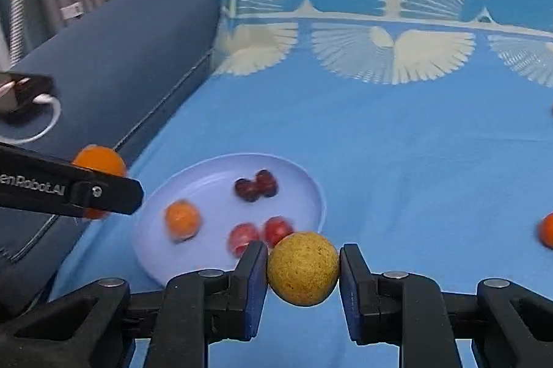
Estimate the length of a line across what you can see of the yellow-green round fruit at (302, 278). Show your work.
Actual size ≈ 2.2 cm
Edge pixels: (302, 232), (302, 306)
Size in pixels = 306 − 232 = 74 px
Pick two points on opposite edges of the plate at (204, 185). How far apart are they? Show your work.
Actual size ≈ 20.3 cm
Edge pixels: (135, 251), (308, 174)
Size in pixels = √((308 − 135)² + (251 − 174)²) = 189 px
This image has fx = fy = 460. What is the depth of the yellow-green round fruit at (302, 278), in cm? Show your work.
Distance from the camera = focal length × actual size / size in pixels = 460 × 2.2 / 74 = 13.7 cm
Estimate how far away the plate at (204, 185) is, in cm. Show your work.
Distance from the camera = focal length × actual size / size in pixels = 460 × 20.3 / 189 = 49.4 cm
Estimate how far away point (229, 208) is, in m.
0.498
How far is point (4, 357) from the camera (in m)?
0.056
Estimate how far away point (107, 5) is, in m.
0.688
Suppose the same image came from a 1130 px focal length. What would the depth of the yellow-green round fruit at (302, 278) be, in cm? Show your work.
Distance from the camera = focal length × actual size / size in pixels = 1130 × 2.2 / 74 = 33.6 cm
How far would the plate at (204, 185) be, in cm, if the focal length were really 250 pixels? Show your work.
Distance from the camera = focal length × actual size / size in pixels = 250 × 20.3 / 189 = 26.9 cm
